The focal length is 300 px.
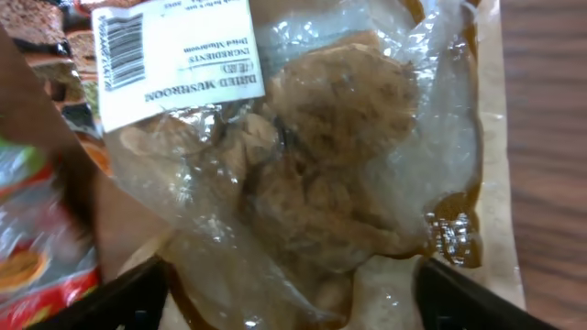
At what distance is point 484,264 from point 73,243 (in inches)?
6.96

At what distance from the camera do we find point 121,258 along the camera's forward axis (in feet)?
0.488

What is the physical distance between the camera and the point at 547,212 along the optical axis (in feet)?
0.328

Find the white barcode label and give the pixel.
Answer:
[170,50]

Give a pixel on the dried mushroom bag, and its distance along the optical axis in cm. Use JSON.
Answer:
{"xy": [331, 157], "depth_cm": 9.6}

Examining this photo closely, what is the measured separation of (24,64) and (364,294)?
192 mm

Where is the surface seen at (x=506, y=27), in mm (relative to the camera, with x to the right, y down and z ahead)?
(71, -45, 96)

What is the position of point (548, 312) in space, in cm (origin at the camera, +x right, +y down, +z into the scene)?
(9.0, 5.2, 10.4)

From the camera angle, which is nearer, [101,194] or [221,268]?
[221,268]

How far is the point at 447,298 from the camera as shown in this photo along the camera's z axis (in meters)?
0.076

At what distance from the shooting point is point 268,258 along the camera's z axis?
3.96 inches

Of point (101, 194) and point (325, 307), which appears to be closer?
point (325, 307)

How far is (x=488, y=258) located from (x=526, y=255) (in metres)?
0.015

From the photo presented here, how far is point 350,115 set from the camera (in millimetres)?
93

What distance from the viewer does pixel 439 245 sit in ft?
0.331

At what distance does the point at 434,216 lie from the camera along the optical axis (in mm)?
101

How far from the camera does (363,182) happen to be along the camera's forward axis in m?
0.099

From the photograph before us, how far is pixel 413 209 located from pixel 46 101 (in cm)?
17.8
